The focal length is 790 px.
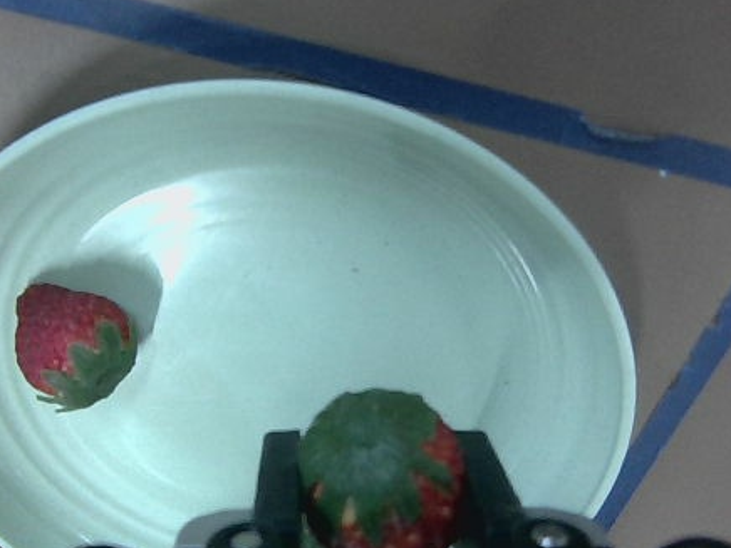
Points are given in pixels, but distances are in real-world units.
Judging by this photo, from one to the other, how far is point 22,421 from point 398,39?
154mm

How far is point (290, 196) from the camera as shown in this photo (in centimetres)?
19.5

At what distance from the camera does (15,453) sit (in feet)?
0.758

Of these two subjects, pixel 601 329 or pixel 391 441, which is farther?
pixel 601 329

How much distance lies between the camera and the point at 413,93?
189mm

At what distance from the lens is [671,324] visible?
0.225m

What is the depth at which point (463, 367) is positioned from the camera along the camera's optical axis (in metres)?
0.224

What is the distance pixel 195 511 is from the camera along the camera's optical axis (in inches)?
10.01

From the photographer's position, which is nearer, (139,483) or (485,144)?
(485,144)

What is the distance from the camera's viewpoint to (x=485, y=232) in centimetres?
19.5

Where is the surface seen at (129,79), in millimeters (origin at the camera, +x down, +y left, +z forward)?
(-47, 57, 187)

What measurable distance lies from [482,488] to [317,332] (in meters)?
0.095

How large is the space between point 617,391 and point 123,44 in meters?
0.151

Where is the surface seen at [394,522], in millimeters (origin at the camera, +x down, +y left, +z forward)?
(42, -5, 131)

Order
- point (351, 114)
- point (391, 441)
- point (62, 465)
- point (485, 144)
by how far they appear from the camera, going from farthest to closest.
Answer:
point (62, 465), point (485, 144), point (351, 114), point (391, 441)

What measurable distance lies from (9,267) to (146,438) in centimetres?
7.0

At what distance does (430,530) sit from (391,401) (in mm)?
24

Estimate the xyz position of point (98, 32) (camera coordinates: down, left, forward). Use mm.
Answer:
(-57, 63, 181)

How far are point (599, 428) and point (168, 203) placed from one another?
13.0 centimetres

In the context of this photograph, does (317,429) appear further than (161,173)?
No

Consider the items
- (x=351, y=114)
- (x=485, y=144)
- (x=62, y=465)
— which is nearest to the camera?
(x=351, y=114)

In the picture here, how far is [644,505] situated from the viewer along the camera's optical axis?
263 mm

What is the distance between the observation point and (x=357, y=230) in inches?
7.92
